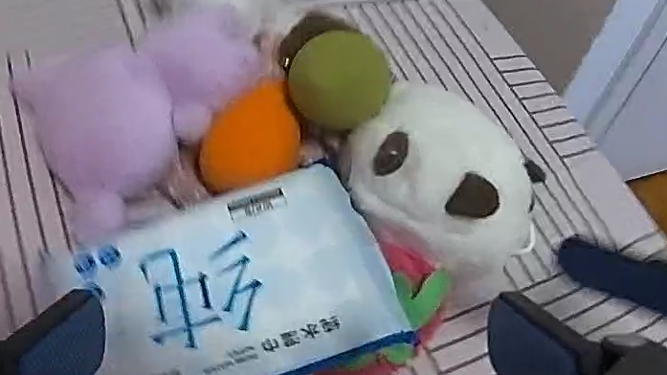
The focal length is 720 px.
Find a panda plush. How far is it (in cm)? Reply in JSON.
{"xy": [442, 187], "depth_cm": 26.6}
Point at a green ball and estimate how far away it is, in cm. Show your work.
Position in the image: (339, 77)
Edge pixels: (292, 103), (384, 58)
Span in the image = sqrt((384 - 292)^2 + (103 - 58)^2) = 102 px
Actual span ≈ 4.4 cm
Depth = focal length * actual span / span in the image = 720 * 4.4 / 102 = 31.1 cm
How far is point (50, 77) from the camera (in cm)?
31.0
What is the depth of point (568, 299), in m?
0.319
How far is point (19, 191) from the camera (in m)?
0.305
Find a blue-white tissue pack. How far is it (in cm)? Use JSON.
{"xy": [232, 301], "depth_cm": 25.1}
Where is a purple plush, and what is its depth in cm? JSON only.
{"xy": [131, 110], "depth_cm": 29.4}
